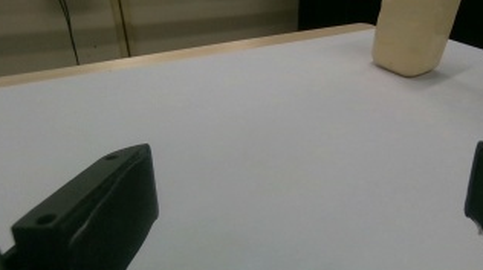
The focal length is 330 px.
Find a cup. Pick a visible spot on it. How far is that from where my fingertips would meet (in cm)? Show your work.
Where the fingertips would meet: pixel (306, 156), depth: about 11.4 cm
Cup: pixel (419, 9), depth: about 42.1 cm
Ahead = object depth - fingertip depth = 42.1 - 11.4 = 30.7 cm
Right of the fingertips: about 17.0 cm
Down from the fingertips: about -16.7 cm
Total distance = sqrt(ahead^2 + right^2 + down^2) = sqrt(30.7^2 + 17.0^2 + (-16.7)^2) = 38.9 cm
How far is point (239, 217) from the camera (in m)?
0.23
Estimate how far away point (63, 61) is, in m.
1.33
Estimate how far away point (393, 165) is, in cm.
29.6
